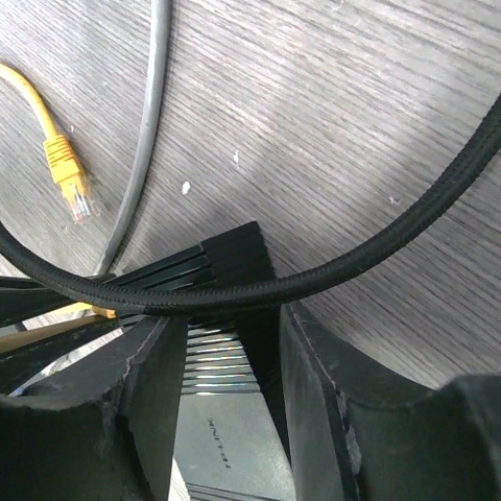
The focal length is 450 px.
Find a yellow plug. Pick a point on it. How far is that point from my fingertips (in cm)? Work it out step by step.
Where the fingertips would meet: pixel (229, 303), depth ≈ 14.9 cm
Yellow plug: pixel (68, 174), depth ≈ 21.2 cm
Forward = object depth − fingertip depth = 21.2 − 14.9 = 6.3 cm
Right of the fingertips ≈ -7.7 cm
Down from the fingertips ≈ -5.3 cm
Total distance = √(forward² + right² + down²) = √(6.3² + (-7.7)² + (-5.3)²) = 11.3 cm
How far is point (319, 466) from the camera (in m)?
0.07
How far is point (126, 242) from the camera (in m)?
0.21
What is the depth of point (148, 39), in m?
0.17
